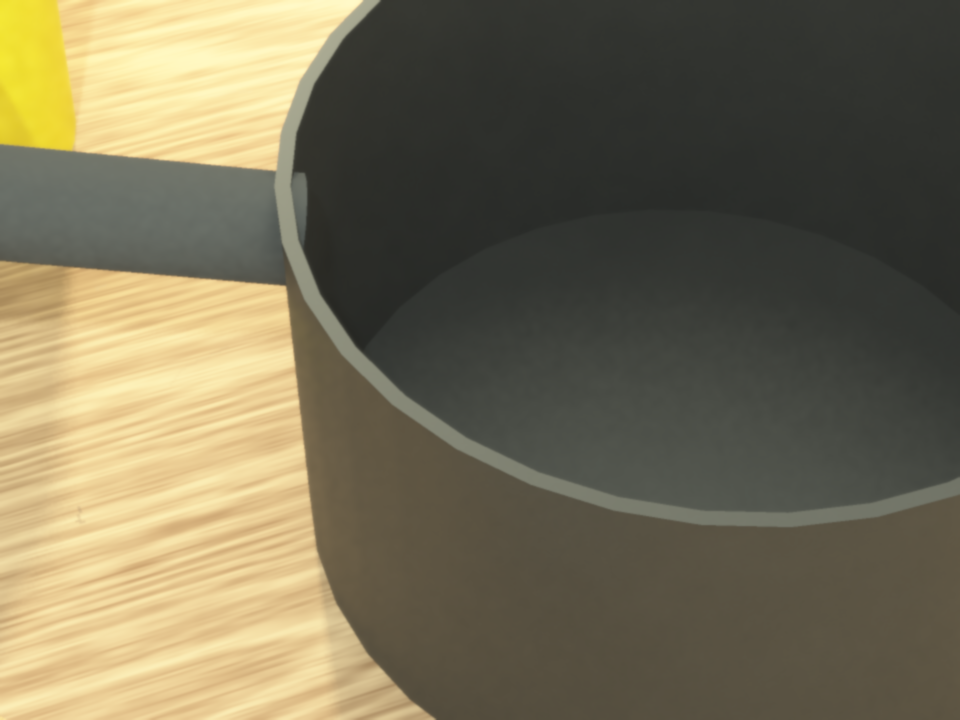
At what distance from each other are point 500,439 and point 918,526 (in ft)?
0.460

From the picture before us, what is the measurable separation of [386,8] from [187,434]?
10.9 cm

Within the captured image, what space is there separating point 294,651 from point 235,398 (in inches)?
2.76

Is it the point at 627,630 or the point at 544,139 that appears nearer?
the point at 627,630

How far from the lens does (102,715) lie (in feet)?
1.619

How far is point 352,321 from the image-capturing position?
1.772 feet

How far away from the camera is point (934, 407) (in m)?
0.544

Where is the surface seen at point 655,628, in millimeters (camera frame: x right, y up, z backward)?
(31, -48, -433)

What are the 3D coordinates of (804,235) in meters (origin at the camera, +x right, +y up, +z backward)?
(0.077, 0.029, -0.578)

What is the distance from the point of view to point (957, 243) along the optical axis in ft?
1.806

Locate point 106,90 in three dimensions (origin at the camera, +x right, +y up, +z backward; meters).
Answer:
(-0.094, 0.068, -0.615)

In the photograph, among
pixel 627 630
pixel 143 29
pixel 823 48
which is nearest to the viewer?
pixel 627 630

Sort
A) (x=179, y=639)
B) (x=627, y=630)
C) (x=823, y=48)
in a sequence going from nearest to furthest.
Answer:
(x=627, y=630) → (x=179, y=639) → (x=823, y=48)

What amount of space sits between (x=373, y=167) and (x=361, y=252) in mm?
21

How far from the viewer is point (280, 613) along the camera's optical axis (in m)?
0.510

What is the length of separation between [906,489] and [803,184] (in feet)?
0.269

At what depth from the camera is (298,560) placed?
0.519m

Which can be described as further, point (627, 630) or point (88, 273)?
point (88, 273)

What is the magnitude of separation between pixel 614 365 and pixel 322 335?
12.7 cm

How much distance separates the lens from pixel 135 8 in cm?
63.6

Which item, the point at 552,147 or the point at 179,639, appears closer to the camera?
the point at 179,639

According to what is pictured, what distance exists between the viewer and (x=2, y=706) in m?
0.495

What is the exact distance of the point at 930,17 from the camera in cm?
51.9
